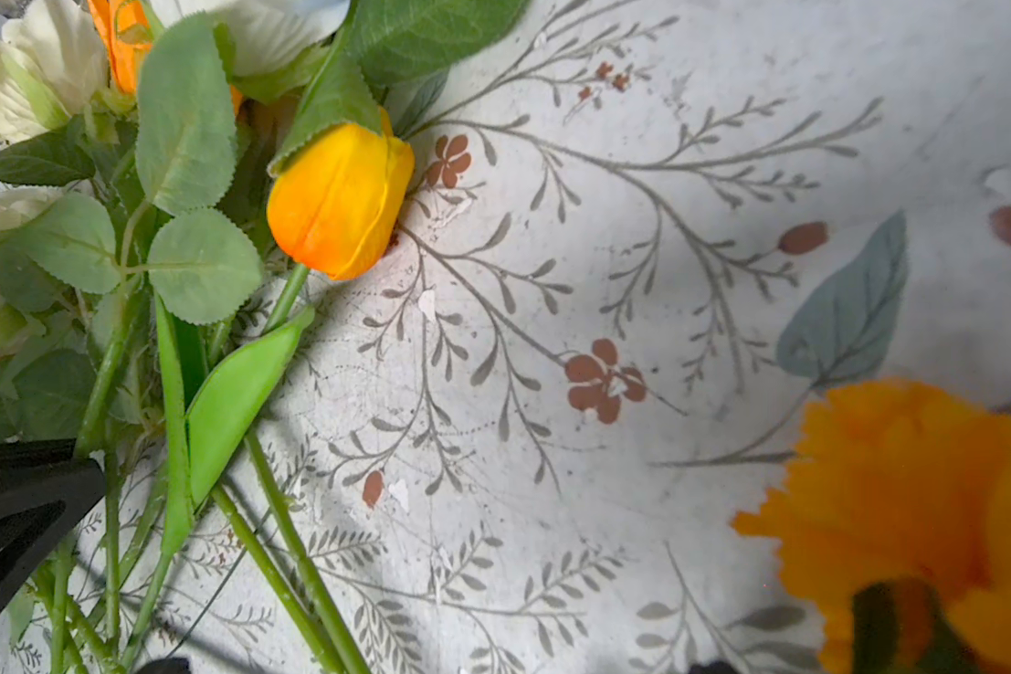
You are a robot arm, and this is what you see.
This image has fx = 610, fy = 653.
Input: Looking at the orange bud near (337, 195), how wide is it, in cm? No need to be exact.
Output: Probably around 4 centimetres.
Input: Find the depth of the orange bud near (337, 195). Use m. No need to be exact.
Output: Close to 0.17 metres.
